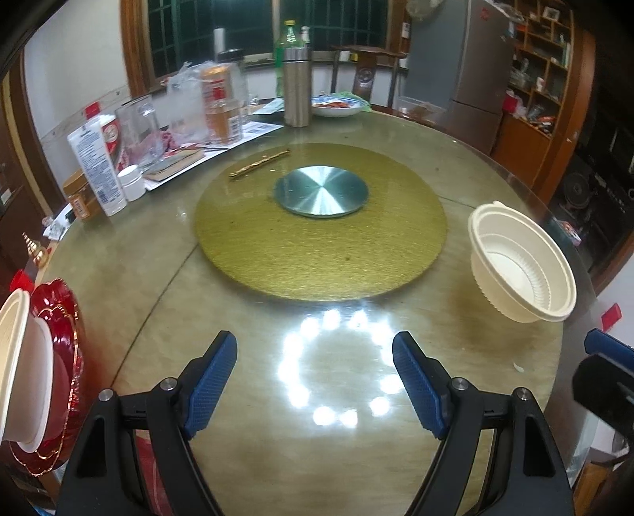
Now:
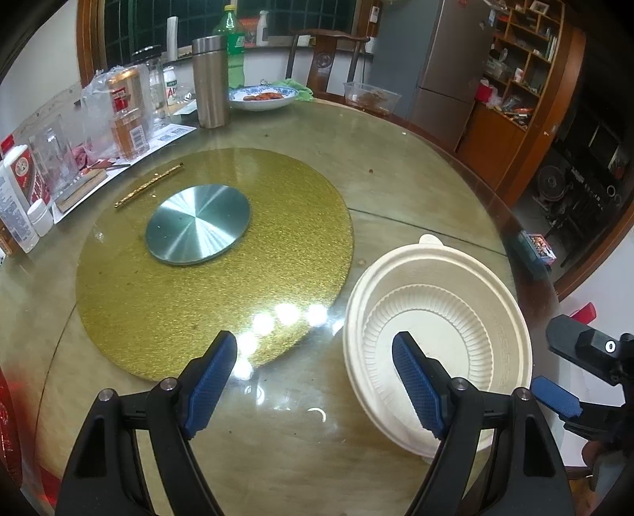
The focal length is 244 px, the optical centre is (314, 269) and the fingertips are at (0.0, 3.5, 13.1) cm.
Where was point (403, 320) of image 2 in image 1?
[490, 260]
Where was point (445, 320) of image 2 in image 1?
[516, 264]
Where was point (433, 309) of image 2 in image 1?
[506, 256]
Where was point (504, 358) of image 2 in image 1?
[558, 295]
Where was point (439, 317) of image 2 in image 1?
[512, 261]
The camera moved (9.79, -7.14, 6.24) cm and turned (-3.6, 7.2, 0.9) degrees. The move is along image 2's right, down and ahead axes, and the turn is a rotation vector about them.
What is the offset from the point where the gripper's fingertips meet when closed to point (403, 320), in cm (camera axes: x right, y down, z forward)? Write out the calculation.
Match in image 1: (490, 260)
Lens distortion: too large to triangulate
Depth ≈ 18.2 cm
Right of the camera ≈ 7.1 cm
Down from the camera ≈ 4.1 cm
From the fingertips = (right, down, depth) - fingertips = (7.1, 4.1, 18.2) - (0.0, 3.5, 13.1) = (7.1, 0.6, 5.1) cm
Between the fingers? no
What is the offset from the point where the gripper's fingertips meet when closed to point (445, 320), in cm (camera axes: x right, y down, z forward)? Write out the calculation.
Match in image 1: (516, 264)
Lens distortion: too large to triangulate
Depth ≈ 18.5 cm
Right of the camera ≈ 11.2 cm
Down from the camera ≈ 4.4 cm
From the fingertips = (right, down, depth) - fingertips = (11.2, 4.4, 18.5) - (0.0, 3.5, 13.1) = (11.2, 0.9, 5.4) cm
Between the fingers? no
